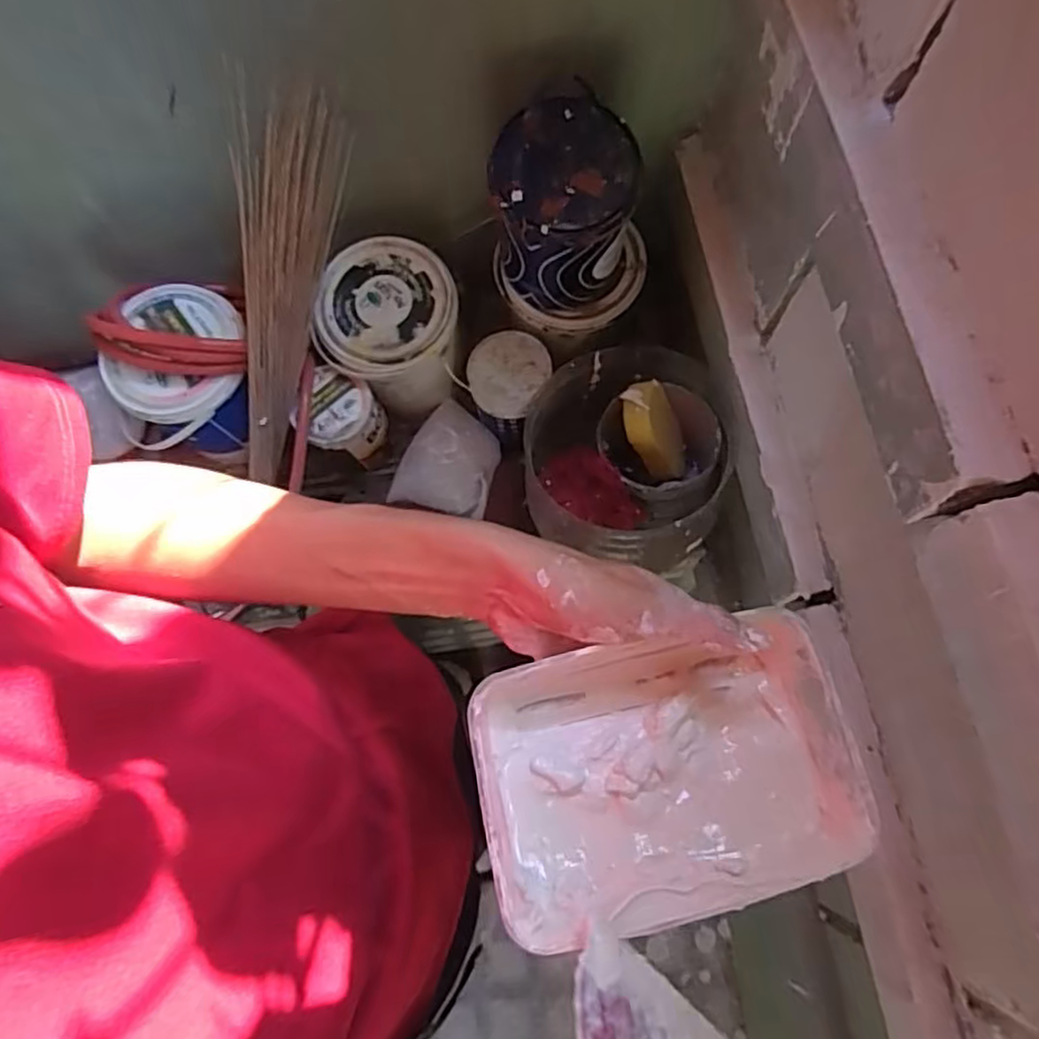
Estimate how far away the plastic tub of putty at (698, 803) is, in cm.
31.9
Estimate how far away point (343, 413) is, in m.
0.853
